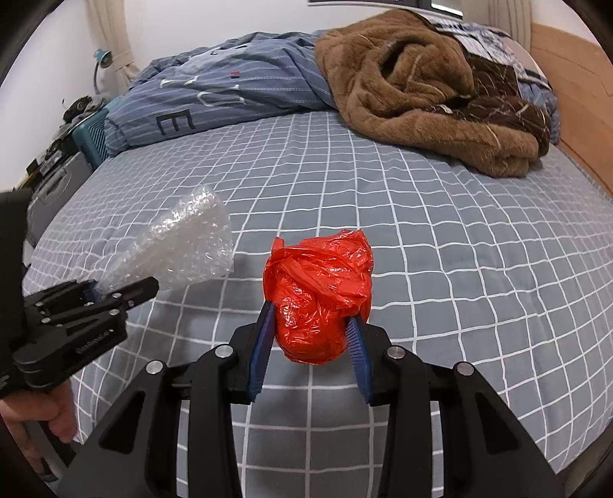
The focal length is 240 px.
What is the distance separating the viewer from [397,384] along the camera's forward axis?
0.197 feet

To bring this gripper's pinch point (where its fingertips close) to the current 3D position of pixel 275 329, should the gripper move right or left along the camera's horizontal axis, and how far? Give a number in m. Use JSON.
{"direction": "left", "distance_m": 0.019}

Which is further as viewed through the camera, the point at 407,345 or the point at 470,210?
the point at 470,210

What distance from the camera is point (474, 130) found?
318mm

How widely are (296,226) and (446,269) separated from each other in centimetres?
18.9

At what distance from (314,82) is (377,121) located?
266 mm

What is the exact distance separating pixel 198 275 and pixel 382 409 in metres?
0.183

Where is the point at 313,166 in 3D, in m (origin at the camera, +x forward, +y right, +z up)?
(0.409, 0.002, 0.151)

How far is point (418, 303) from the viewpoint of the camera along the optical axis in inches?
8.38

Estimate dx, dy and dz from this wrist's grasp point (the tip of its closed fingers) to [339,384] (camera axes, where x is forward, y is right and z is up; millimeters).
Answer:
(41, 21, -74)

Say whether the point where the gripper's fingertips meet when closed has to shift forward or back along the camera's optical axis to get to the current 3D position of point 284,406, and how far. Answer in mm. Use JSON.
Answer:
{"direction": "forward", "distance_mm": 30}

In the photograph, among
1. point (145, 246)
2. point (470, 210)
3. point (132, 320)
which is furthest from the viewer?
point (470, 210)

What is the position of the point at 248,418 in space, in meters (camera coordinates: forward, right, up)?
(0.151, -0.052, -0.137)

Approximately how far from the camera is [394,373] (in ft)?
0.213

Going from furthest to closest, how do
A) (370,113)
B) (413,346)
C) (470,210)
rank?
(370,113), (470,210), (413,346)

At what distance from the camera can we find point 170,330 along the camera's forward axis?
0.697 ft

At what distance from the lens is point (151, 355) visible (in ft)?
0.628

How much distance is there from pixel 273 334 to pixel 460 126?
1.516 ft

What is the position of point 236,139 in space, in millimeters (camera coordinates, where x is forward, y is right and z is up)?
(562, -202, 295)

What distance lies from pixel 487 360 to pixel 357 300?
0.577 feet

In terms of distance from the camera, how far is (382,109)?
1.488 ft

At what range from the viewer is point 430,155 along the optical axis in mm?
412

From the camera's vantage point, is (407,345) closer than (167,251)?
No

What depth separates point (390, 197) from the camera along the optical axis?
324mm

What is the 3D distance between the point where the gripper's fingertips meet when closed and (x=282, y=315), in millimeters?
25

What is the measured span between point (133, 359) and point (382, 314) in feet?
0.906

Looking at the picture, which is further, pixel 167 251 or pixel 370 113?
pixel 370 113
